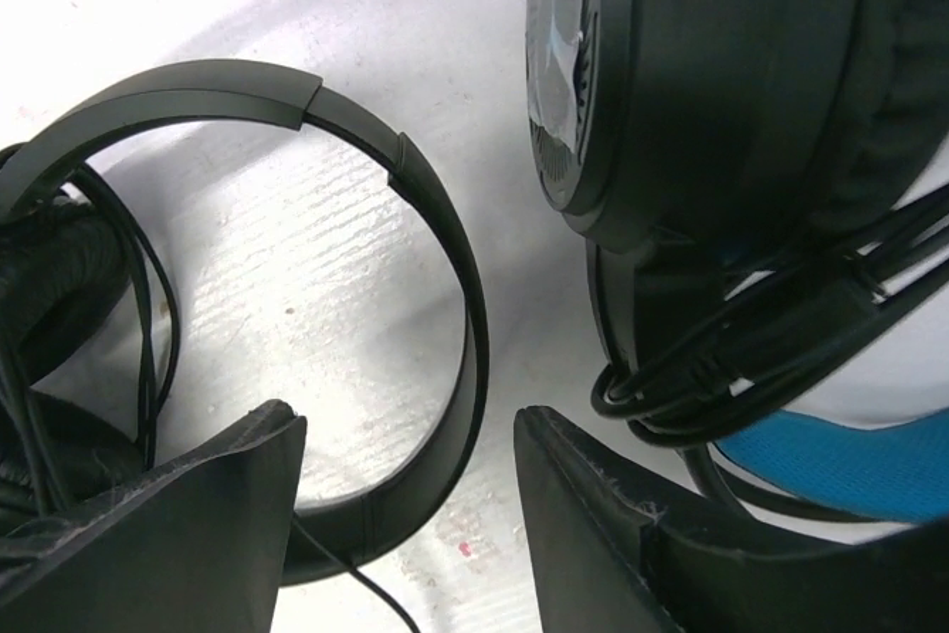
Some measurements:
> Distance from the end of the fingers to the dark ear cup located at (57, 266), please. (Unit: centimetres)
9.5
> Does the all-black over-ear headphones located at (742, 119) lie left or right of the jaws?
right
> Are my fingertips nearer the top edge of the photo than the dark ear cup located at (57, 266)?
no
